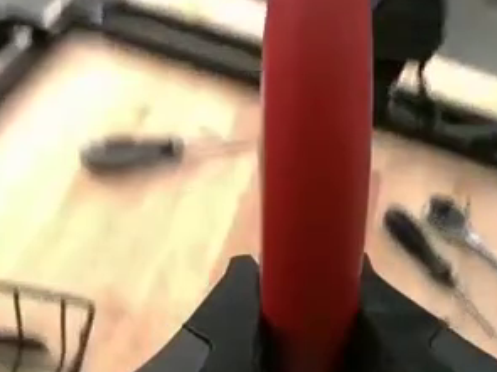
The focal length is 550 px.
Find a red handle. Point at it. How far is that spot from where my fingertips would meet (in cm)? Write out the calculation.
Where the fingertips would meet: pixel (303, 285), depth: about 11.0 cm
Red handle: pixel (315, 135), depth: about 6.6 cm
Forward = object depth - fingertip depth = 6.6 - 11.0 = -4.4 cm
Right of the fingertips: about -0.2 cm
Down from the fingertips: about -2.6 cm
Straight-line distance = sqrt(forward^2 + right^2 + down^2) = sqrt((-4.4)^2 + (-0.2)^2 + (-2.6)^2) = 5.1 cm
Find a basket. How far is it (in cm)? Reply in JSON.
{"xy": [22, 327], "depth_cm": 42.8}
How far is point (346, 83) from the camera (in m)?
0.065
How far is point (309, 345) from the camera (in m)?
0.078
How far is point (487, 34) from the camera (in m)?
2.335
